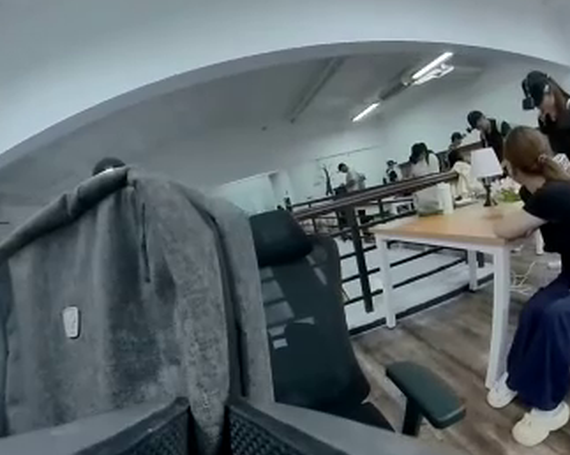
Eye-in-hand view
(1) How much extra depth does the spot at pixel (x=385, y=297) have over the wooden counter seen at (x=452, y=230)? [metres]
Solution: 0.69 m
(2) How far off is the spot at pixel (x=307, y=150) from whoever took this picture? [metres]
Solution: 6.96 m
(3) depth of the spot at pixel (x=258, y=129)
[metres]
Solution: 6.70 m
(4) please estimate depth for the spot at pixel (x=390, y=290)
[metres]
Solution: 2.04 m
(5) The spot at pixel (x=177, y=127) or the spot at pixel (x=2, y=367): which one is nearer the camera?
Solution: the spot at pixel (x=2, y=367)
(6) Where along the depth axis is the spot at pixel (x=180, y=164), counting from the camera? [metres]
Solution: 6.22 m
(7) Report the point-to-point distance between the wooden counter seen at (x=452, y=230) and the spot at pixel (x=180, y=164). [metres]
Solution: 6.11 m
